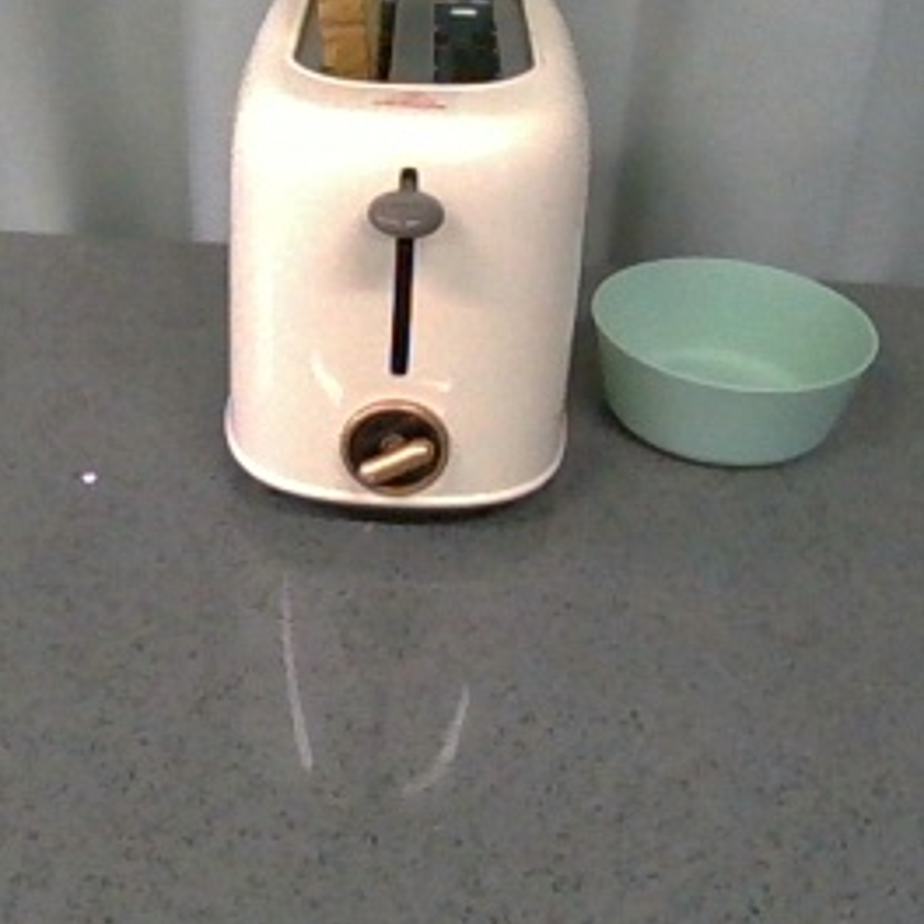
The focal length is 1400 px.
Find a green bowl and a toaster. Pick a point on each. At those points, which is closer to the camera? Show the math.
Green bowl: pixel (715, 400), depth ≈ 56.2 cm
Toaster: pixel (411, 201), depth ≈ 45.0 cm
Comparison: 45.0 < 56.2
Answer: toaster
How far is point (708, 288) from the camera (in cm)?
65.7
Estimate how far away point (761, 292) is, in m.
0.649
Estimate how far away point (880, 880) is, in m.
0.400
